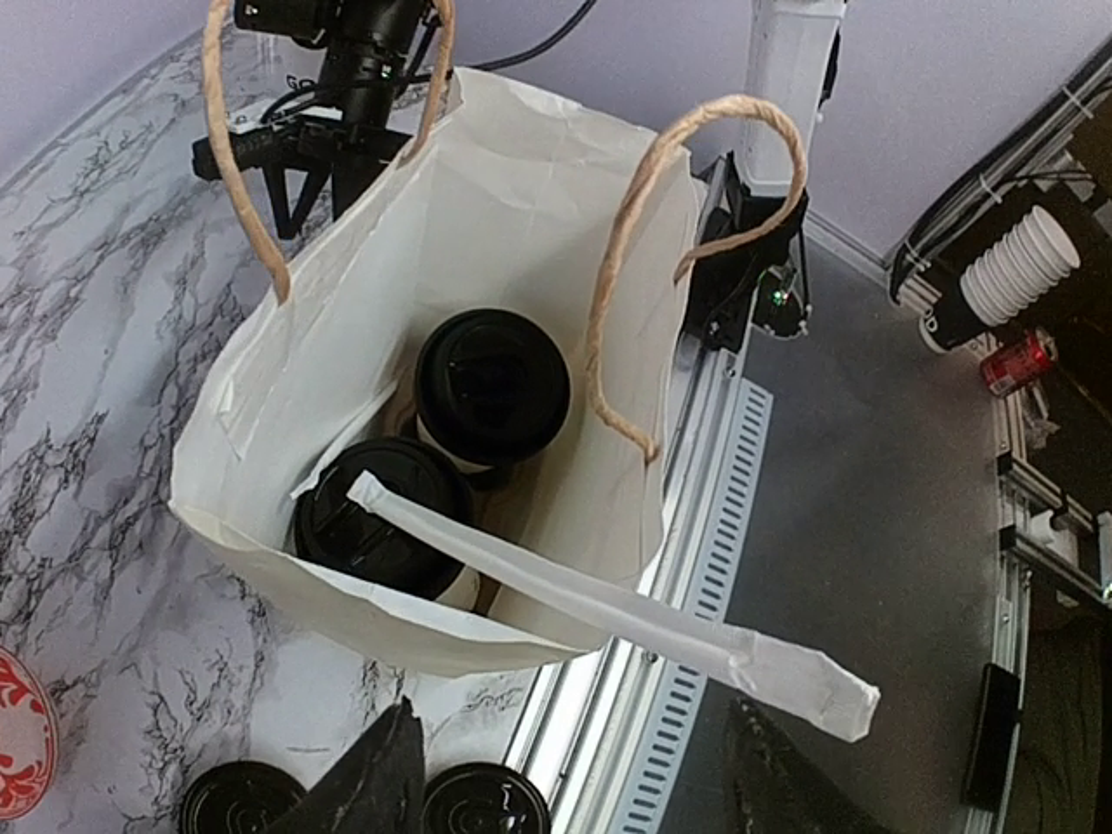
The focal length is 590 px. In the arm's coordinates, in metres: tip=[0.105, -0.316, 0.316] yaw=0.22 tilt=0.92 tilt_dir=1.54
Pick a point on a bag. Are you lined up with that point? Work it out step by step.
Bag: pixel (492, 216)
Going straight down, the gripper lands at: (435, 703)
Gap right in the picture ≈ -0.003 m
Gap up in the picture ≈ 0.232 m
Picture right, in the arm's axes = (cos(yaw), sin(yaw)) = (cos(0.22), sin(0.22)) = (0.976, 0.218)
Picture up, in the arm's axes = (-sin(yaw), cos(yaw)) = (-0.218, 0.976)
Move = gap right * picture right + gap up * picture up = -0.003 * (0.976, 0.218) + 0.232 * (-0.218, 0.976) = (-0.054, 0.226) m
Goal = tip + move = (0.105, -0.316) + (-0.054, 0.226) = (0.051, -0.090) m
Length of the move = sqrt((-0.054)^2 + 0.226^2) = 0.232 m
Lined up (within 0.02 m)? 0.232 >= 0.02, so no
